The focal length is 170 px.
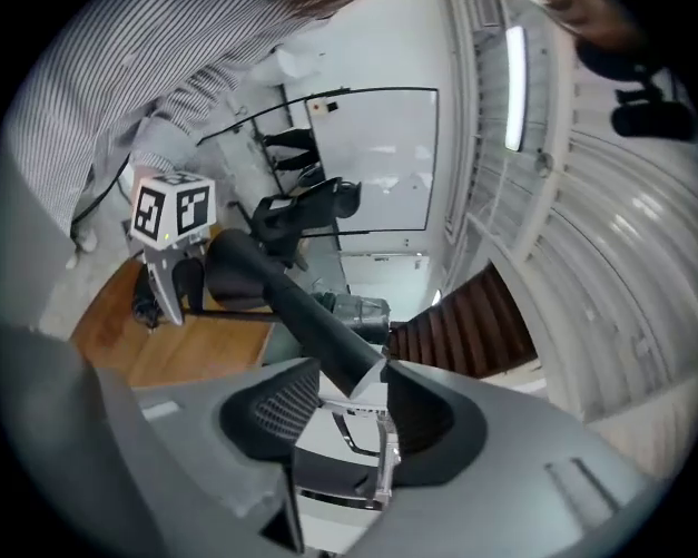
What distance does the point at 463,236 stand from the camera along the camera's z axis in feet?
7.970

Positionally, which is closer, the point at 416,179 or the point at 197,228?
the point at 197,228

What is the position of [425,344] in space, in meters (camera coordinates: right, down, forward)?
(1.211, 1.043, 2.427)

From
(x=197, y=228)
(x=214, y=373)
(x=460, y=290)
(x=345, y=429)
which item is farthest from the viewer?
(x=460, y=290)

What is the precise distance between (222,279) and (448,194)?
11.412 feet

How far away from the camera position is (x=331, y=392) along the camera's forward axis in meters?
1.146

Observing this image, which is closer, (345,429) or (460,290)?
(345,429)

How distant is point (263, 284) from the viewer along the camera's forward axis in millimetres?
194

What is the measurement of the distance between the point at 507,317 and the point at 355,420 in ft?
6.027

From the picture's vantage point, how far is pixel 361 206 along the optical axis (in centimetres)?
147.6

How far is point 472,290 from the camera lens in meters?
2.012

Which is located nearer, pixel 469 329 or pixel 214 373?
pixel 214 373

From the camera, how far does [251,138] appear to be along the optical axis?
1251 millimetres

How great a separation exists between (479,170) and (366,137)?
2.261 meters

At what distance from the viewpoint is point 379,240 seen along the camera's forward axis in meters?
3.547

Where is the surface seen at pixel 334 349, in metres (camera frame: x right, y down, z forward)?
(-0.012, 0.057, 0.130)

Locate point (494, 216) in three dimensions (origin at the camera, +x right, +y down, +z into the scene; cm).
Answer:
(201.0, -86.0, 180.2)

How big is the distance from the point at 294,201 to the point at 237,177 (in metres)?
0.706

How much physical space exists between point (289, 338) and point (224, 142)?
1997mm

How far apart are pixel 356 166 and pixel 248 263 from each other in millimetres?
1329

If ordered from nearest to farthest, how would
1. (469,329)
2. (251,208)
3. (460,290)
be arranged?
1. (251,208)
2. (469,329)
3. (460,290)

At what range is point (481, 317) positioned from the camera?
1764 mm

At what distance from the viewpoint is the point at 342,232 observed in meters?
1.735
